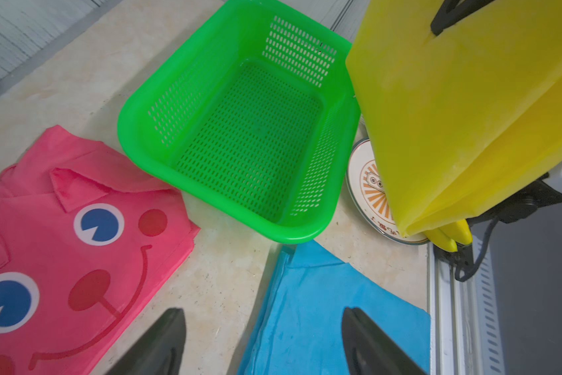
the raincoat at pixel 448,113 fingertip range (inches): 8.2
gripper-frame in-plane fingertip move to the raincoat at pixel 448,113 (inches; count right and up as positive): 6.2, 2.2
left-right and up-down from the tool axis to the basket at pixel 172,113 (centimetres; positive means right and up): -11.5, 3.1
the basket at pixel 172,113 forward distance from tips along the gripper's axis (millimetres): 254
